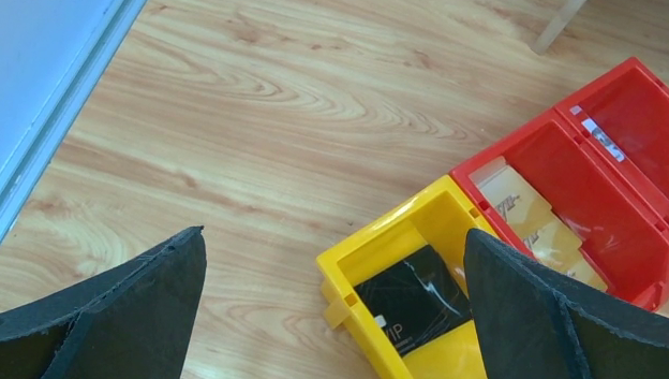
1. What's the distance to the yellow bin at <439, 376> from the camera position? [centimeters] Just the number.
35
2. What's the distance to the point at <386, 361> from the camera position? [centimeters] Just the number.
28
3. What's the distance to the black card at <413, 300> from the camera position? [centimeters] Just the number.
37
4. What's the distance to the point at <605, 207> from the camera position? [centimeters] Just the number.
38
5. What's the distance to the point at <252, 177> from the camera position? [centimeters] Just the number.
40
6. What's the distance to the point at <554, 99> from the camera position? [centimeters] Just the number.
49
